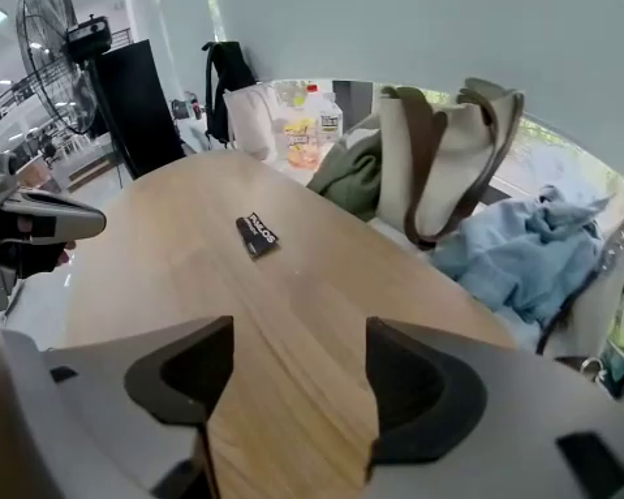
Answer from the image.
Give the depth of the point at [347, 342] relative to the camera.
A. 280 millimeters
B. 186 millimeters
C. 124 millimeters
B
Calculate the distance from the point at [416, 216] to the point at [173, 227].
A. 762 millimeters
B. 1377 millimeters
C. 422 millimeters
C
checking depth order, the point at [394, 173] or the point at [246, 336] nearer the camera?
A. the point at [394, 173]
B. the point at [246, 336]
B
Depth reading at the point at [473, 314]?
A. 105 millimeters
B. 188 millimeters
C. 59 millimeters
B
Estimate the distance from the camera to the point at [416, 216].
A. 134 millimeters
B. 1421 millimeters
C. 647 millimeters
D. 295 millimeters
D
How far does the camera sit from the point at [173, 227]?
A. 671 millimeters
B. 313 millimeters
B
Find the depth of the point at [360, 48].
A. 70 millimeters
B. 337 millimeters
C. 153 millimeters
B
